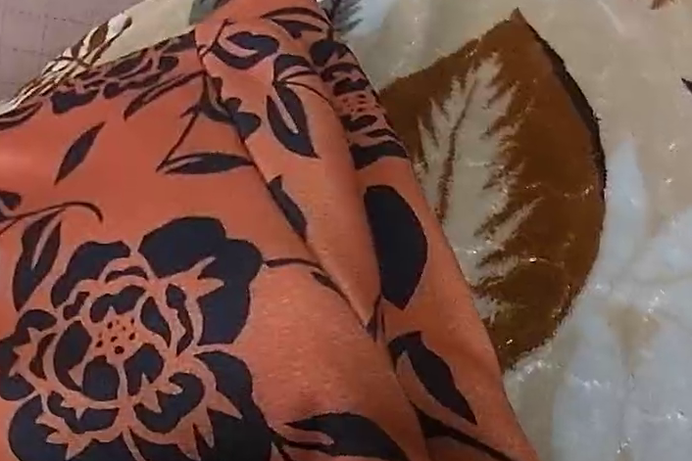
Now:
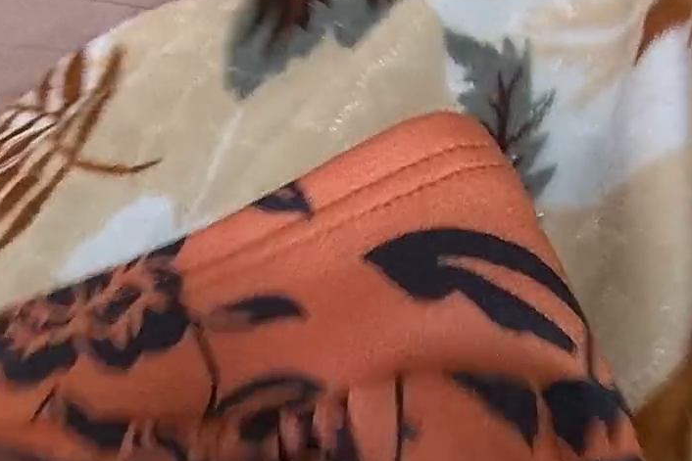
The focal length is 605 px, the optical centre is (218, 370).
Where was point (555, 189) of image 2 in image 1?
[358, 28]
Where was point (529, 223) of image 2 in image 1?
[301, 4]
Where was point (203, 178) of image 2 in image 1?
hidden
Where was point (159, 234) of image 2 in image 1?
hidden
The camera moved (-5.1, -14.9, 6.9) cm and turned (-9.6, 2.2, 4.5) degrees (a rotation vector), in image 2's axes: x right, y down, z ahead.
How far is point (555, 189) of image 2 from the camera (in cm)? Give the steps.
Match in image 1: (358, 28)
Lens distortion: too large to triangulate
Depth by eye ≈ 13.9 cm
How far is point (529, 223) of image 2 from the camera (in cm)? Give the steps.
Match in image 1: (301, 4)
Lens distortion: too large to triangulate
Depth by eye ≈ 11.0 cm
